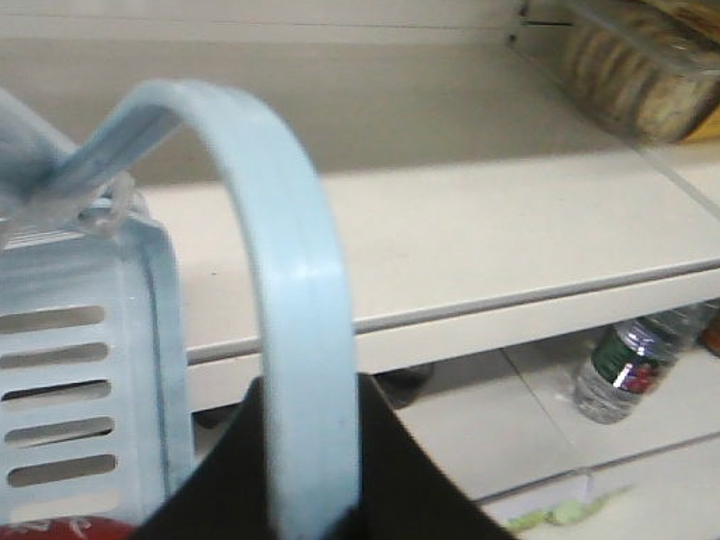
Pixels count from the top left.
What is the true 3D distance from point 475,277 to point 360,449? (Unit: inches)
15.4 in
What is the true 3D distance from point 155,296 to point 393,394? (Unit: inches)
18.2 in
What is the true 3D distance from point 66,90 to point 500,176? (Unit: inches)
13.6 in
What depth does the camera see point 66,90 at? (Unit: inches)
19.8 in
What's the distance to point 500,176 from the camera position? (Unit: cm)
57.3 cm
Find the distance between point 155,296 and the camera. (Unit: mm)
280 mm
